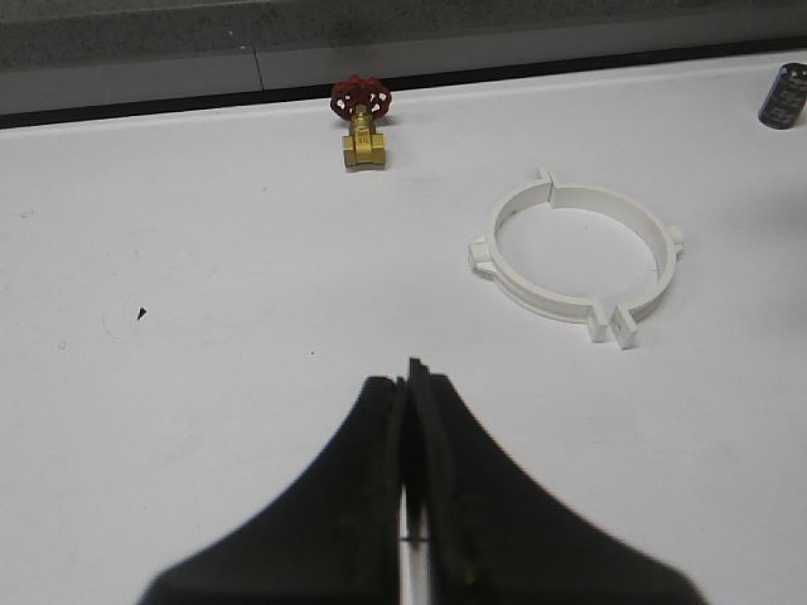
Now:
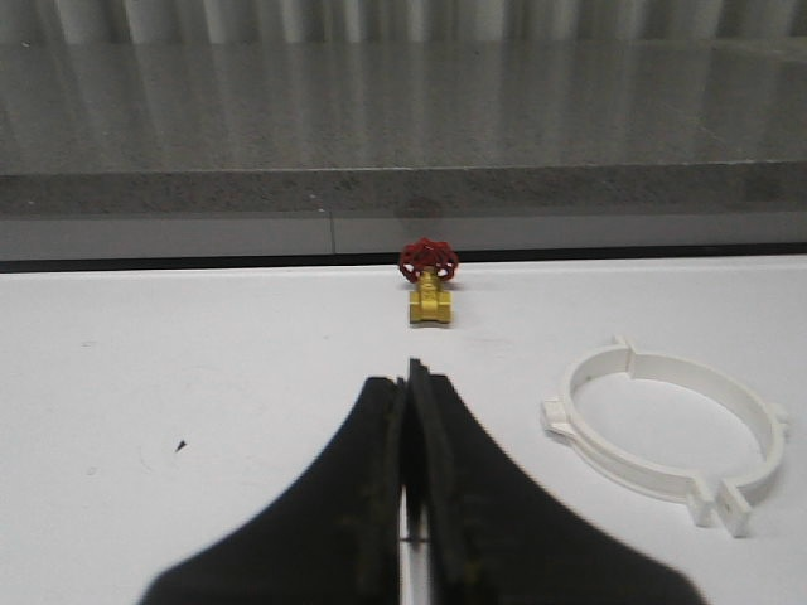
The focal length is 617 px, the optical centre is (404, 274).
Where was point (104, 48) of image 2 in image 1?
out of view
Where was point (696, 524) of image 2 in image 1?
[593, 341]
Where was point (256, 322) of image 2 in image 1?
[194, 176]
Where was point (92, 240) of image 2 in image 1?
[4, 95]
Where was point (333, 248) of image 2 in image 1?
[261, 85]
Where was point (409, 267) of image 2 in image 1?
[341, 104]
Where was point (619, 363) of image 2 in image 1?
[542, 196]
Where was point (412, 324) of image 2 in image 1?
[349, 168]
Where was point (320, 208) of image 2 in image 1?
[241, 45]
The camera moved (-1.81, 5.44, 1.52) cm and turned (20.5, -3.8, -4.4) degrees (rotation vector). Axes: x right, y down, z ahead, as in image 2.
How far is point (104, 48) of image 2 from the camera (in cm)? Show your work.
Match in image 1: out of view, so can't triangulate
Depth ≈ 101.8 cm
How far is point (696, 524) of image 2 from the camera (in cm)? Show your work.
Match in image 1: (593, 341)
Lens distortion: small
Without the rotation = (593, 341) rotated by (-20.5, 3.8, 4.4) degrees = (649, 608)
Parallax in y = 608 - 524 = 84 px
Pixels from centre = 608 - 274 = 334 px
Depth = (focal length * move down - pixels from centre * move ahead) / parallax = (617 * 5.44 - 334 * 1.52) / 84 = (3356.48 - 507.68) / 84 = 2848.8 / 84 = 33.9 cm
